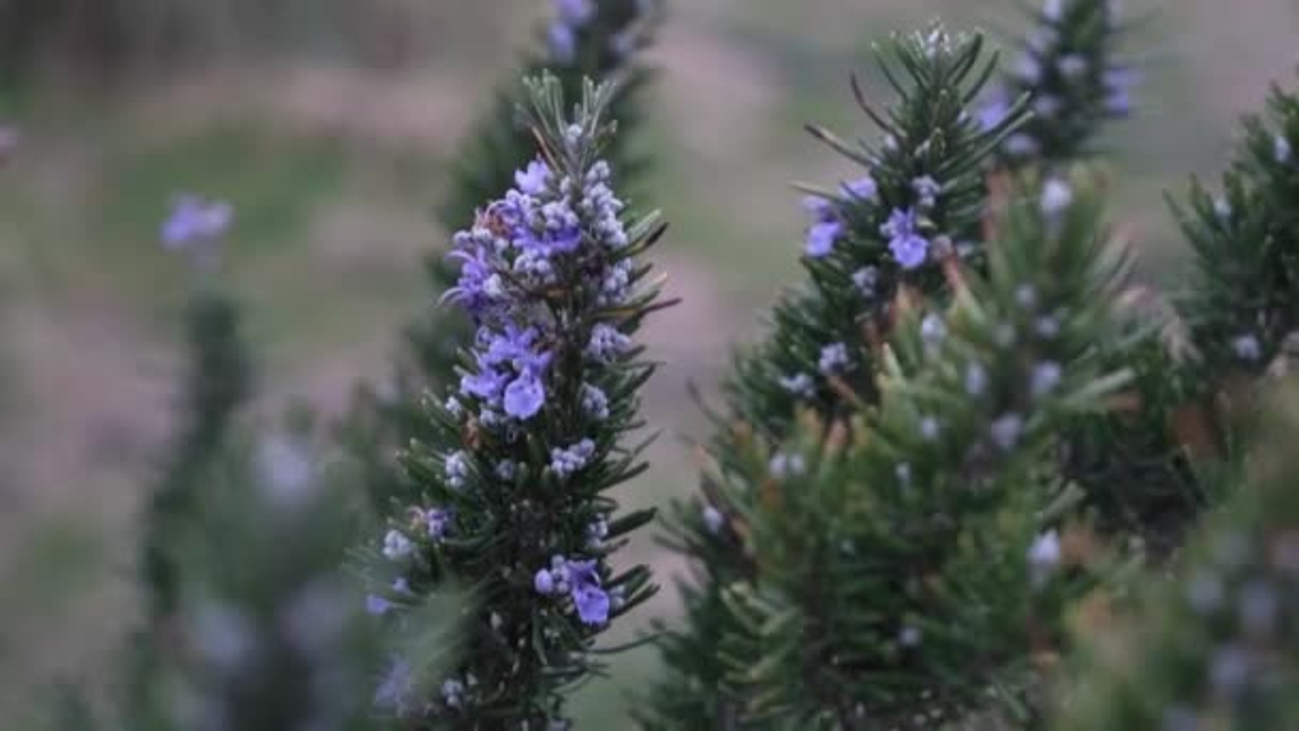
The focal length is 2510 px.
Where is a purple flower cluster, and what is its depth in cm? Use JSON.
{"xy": [524, 278], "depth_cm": 58.8}
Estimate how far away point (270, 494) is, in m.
0.476
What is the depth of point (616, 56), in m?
0.873
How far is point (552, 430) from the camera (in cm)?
59.0
